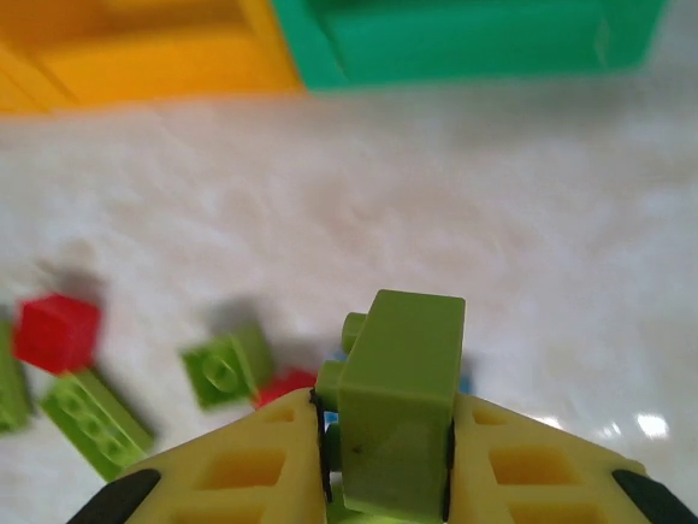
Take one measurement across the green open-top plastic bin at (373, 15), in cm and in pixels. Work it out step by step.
True span ≈ 12.0 cm
Edges: (279, 17), (657, 17)
Span in pixels = 657 − 279 = 378 px
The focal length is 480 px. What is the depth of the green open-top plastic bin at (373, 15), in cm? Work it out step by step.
Distance from the camera = focal length × true span ÷ span in pixels = 480 × 12.0 ÷ 378 = 15.2 cm
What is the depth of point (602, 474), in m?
0.06
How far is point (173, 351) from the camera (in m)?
0.24
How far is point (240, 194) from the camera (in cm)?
22.7
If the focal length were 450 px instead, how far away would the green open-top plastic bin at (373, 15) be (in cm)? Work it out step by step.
Distance from the camera = focal length × true span ÷ span in pixels = 450 × 12.0 ÷ 378 = 14.3 cm
